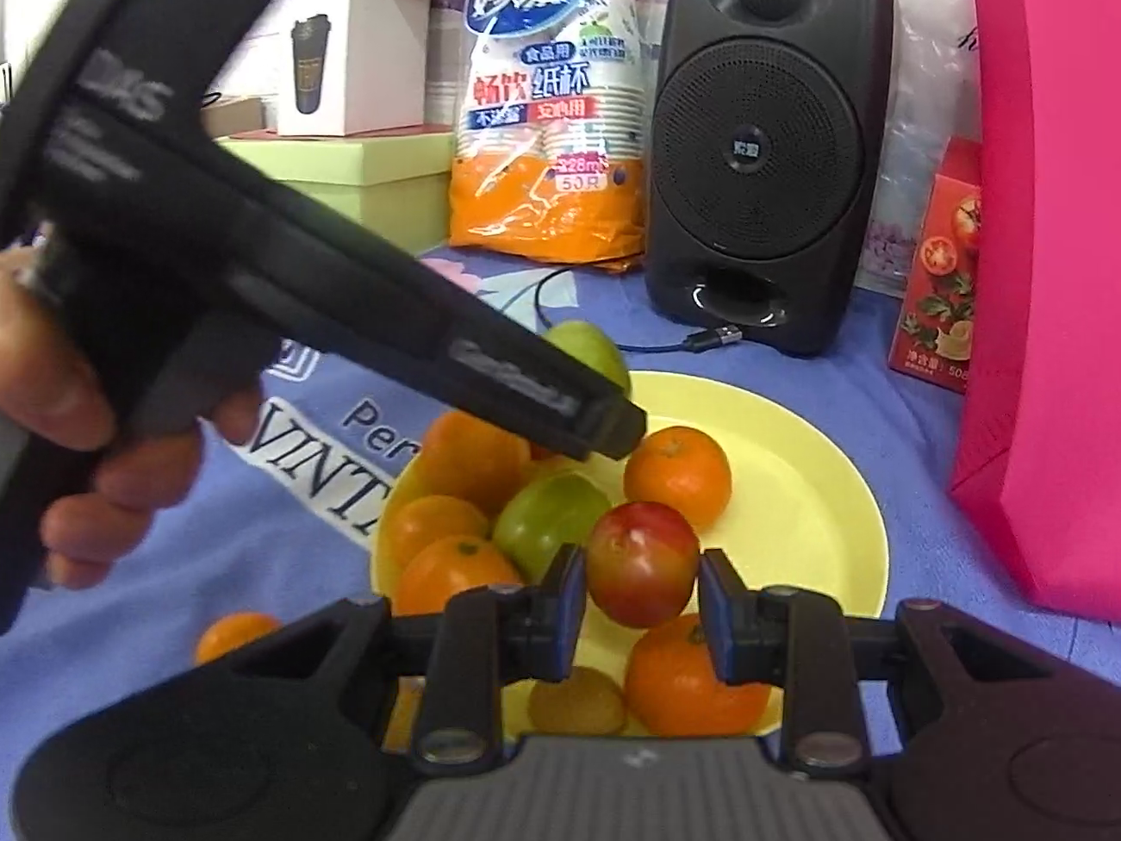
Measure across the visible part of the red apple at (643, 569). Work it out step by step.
Real size ≈ 2.8 cm
Edge pixels: (636, 501), (650, 627)
Apparent size = √((650 - 636)² + (627 - 501)²) = 127 px
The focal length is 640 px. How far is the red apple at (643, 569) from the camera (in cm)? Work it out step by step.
Depth = focal length × real size / apparent size = 640 × 2.8 / 127 = 14.1 cm
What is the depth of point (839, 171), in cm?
29.2
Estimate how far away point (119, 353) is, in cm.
9.4
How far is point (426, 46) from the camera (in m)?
0.494
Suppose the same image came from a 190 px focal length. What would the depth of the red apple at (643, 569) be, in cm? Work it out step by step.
Depth = focal length × real size / apparent size = 190 × 2.8 / 127 = 4.2 cm
